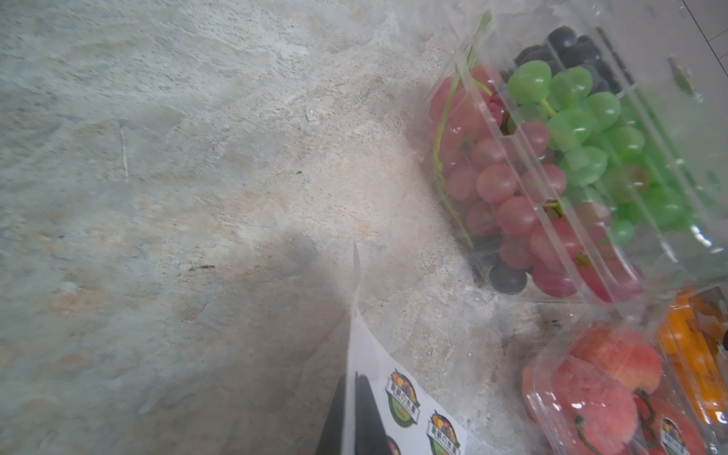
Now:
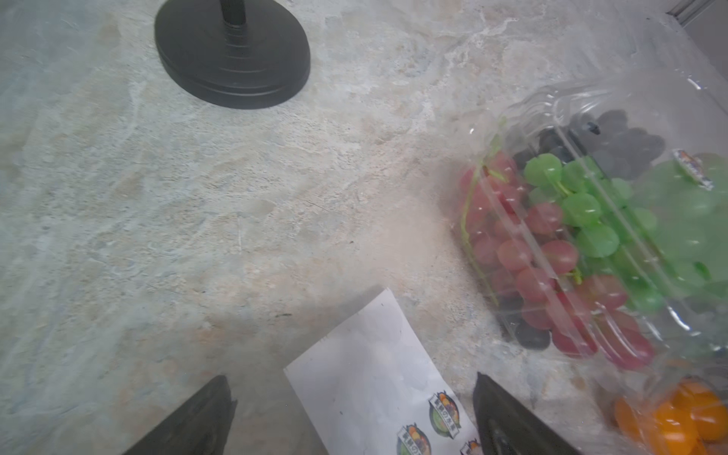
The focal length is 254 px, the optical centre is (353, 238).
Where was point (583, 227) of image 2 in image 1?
[565, 152]
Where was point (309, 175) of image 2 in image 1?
[237, 80]
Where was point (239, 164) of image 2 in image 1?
[119, 50]
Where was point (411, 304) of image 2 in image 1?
[376, 249]
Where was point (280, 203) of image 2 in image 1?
[192, 113]
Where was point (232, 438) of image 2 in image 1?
[123, 445]
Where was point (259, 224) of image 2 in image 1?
[157, 141]
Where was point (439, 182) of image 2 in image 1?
[406, 108]
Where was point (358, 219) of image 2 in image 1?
[308, 144]
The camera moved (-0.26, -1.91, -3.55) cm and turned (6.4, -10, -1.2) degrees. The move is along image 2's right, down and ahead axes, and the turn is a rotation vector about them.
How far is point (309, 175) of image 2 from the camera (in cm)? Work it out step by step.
Same point in image 1: (237, 80)
Lens distortion: small, but non-square pixels can throw off triangulation
Depth ≈ 18.0 cm
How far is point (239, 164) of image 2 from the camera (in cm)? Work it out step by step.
Same point in image 1: (119, 50)
Lens distortion: small, but non-square pixels can throw off triangulation
Depth ≈ 17.1 cm
